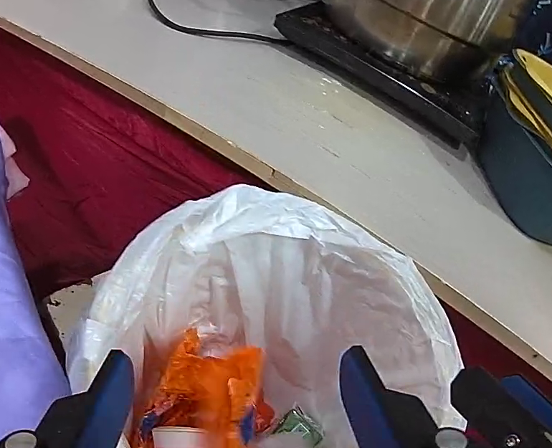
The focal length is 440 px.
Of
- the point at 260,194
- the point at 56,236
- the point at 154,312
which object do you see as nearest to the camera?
the point at 154,312

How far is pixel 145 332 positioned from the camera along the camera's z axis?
1.000 feet

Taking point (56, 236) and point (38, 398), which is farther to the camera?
point (56, 236)

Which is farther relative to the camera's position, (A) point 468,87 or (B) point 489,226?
(A) point 468,87

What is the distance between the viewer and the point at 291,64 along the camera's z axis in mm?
503

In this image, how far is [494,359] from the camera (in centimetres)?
35.1

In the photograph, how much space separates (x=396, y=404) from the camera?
0.299ft

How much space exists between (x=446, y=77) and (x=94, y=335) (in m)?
0.478

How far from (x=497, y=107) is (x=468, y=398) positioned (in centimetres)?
39.5

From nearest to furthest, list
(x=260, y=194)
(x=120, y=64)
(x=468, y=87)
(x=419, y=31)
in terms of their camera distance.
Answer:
1. (x=260, y=194)
2. (x=120, y=64)
3. (x=419, y=31)
4. (x=468, y=87)

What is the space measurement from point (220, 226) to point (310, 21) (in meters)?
0.332

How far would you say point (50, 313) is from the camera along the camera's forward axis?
492 mm

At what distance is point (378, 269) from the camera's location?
33.8 centimetres

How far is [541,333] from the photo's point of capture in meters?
0.338

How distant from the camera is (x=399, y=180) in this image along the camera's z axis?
41.2 centimetres

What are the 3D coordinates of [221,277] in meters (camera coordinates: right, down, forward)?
(-0.044, 0.043, 0.354)

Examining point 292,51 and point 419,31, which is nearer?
point 419,31

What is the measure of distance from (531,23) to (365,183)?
61.4 cm

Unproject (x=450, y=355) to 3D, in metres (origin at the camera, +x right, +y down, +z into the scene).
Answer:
(0.131, 0.095, 0.298)

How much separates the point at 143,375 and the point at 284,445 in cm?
14.3

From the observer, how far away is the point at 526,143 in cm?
39.1

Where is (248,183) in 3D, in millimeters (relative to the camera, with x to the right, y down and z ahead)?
(-25, -38, 407)

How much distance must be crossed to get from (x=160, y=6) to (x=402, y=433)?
0.577 meters
